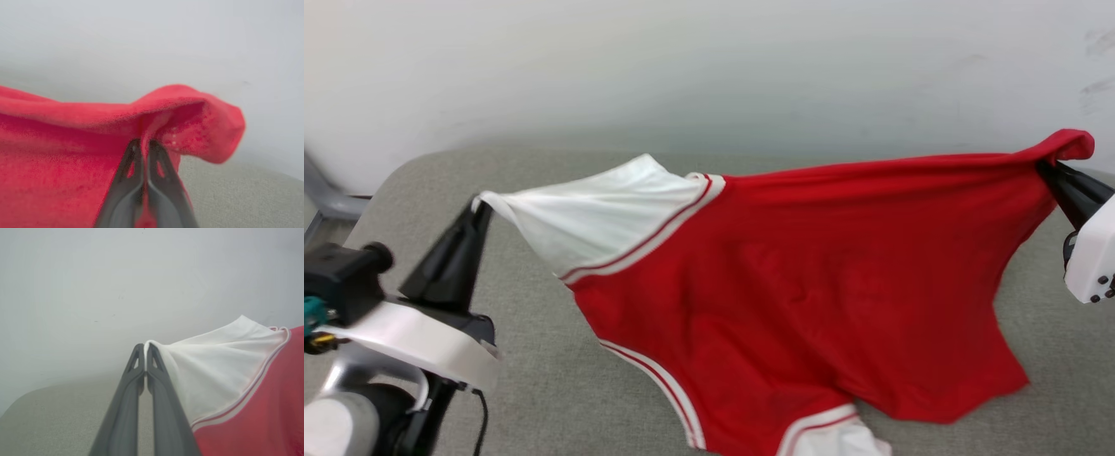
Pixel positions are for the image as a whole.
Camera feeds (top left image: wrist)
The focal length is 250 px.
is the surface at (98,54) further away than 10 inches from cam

Yes

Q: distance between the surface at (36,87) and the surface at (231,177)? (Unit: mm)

629 millimeters

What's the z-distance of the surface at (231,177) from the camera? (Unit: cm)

42.3 centimeters

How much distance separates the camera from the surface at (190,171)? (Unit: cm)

41.4 centimeters

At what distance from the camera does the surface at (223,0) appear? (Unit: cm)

47.3 centimeters

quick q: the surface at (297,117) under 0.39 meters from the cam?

No

